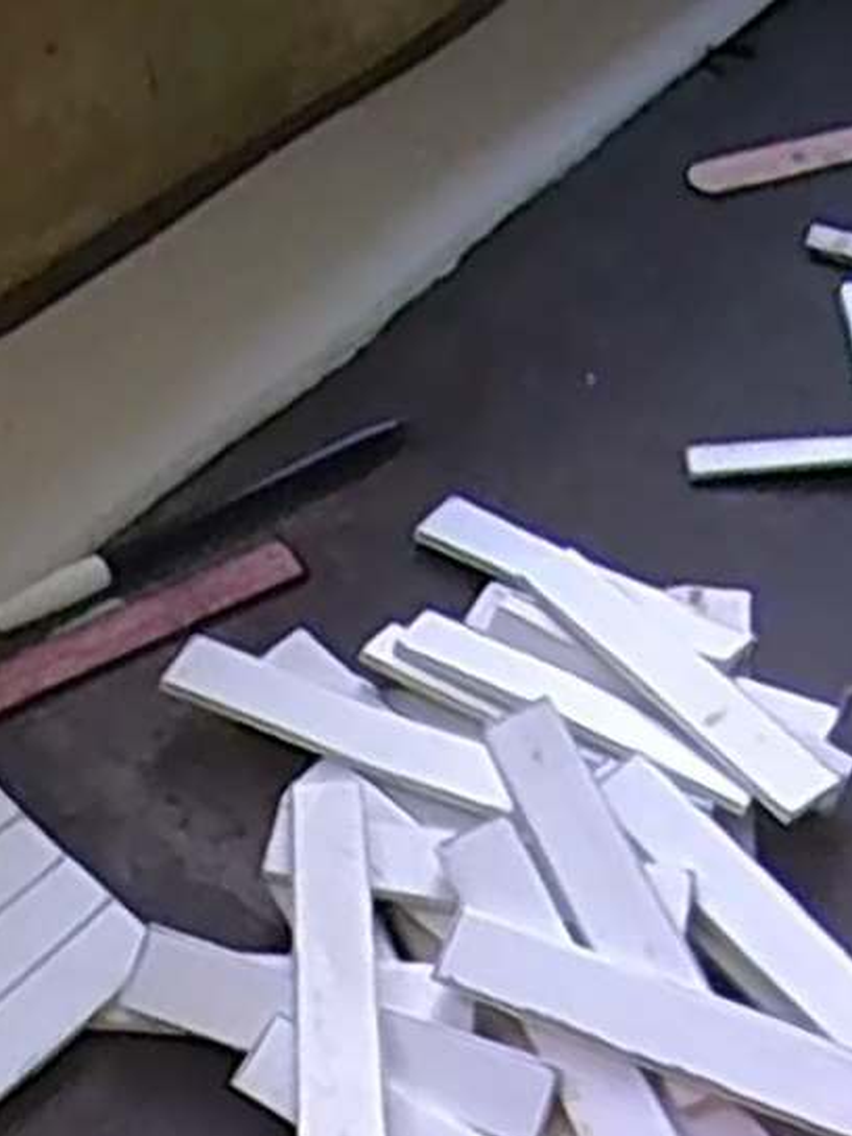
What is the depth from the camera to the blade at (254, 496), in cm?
52.7
